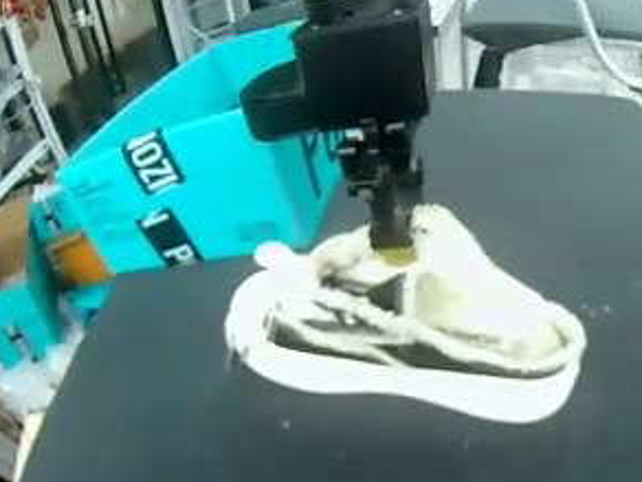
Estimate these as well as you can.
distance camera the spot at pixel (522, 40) 44.3 inches
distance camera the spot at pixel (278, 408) 13.1 inches
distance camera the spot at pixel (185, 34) 148.5 inches
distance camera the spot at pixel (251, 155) 16.2 inches
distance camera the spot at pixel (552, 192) 17.5 inches
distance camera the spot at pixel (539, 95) 25.8 inches
